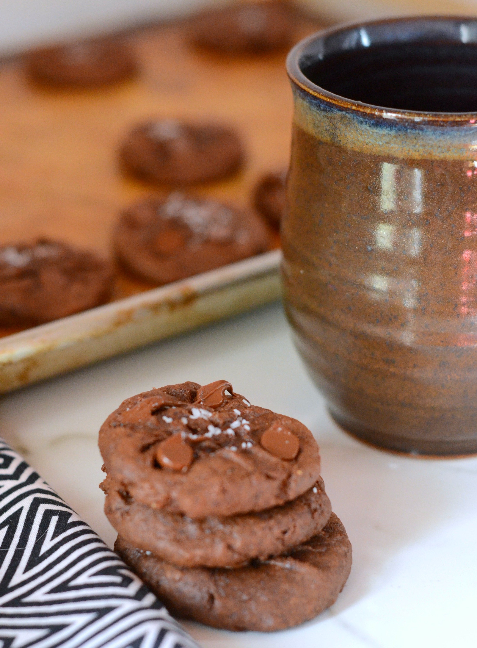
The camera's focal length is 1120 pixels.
The shiny chocolate chip near column 280, row 441 width in cm? Tell me briefly. -> Around 1.1 centimeters across.
Estimate how far from the lens the shiny chocolate chip near column 280, row 441 is. Answer in cm. Tell me briefly. -> Close to 30.8 centimeters.
